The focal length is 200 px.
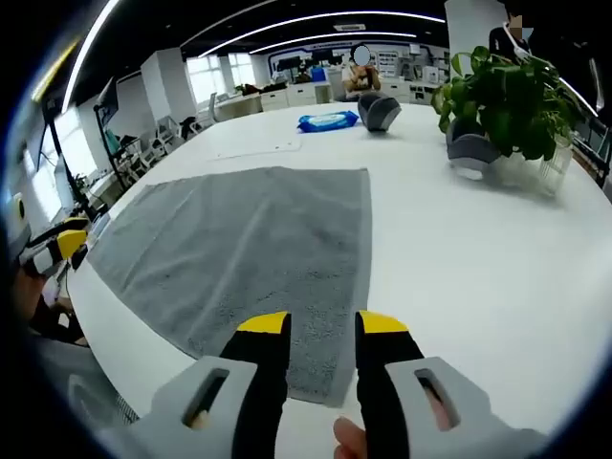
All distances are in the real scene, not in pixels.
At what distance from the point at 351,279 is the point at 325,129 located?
18.47 inches

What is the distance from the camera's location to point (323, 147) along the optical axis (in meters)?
0.436

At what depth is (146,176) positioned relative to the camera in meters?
0.599

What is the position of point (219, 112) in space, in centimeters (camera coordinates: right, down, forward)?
(-157.8, -179.4, 264.6)

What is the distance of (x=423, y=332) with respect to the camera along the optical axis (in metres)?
0.138

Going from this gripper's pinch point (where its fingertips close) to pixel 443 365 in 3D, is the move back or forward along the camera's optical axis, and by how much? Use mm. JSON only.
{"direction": "back", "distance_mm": 78}

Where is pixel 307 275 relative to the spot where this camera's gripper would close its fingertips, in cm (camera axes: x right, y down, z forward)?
(-2.1, -0.2, 7.3)

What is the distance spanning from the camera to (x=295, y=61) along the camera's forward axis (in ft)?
14.655

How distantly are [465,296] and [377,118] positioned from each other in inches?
17.04

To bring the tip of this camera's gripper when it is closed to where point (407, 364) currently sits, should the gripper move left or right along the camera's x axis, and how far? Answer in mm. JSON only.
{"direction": "right", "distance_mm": 22}

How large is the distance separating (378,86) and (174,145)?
374.3 centimetres

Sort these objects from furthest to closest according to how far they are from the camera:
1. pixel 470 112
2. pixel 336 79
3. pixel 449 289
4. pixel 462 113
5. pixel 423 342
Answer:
pixel 336 79 > pixel 462 113 > pixel 470 112 > pixel 449 289 > pixel 423 342

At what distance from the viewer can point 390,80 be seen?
1.929 metres

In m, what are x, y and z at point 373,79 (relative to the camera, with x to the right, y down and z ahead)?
(0.552, -1.405, 1.566)

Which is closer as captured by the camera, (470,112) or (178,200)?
(470,112)

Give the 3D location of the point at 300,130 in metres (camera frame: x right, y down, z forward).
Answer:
(-0.049, -0.282, 0.570)

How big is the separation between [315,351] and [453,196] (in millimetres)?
284

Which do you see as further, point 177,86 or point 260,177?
point 177,86

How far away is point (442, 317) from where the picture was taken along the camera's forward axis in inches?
5.62

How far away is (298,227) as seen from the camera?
10.06 inches

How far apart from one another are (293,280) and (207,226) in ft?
0.583

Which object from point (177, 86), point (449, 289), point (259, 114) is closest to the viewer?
point (449, 289)

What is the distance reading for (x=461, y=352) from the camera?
0.113 m

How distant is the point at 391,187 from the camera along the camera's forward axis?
0.293 metres

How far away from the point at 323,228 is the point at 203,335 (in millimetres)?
187

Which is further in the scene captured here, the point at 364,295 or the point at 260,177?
the point at 260,177

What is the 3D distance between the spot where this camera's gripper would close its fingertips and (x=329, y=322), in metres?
0.046
